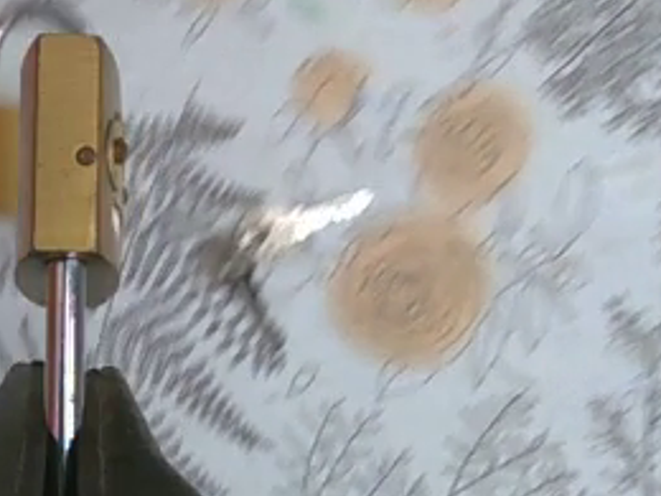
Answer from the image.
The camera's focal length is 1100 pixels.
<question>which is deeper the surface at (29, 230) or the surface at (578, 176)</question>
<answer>surface at (578, 176)</answer>
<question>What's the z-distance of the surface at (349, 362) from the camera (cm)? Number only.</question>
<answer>30.0</answer>
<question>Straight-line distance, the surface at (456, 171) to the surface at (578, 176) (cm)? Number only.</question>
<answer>3.1</answer>
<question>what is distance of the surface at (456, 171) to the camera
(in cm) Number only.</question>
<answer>29.9</answer>
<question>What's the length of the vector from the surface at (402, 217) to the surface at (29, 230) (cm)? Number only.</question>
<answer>19.0</answer>
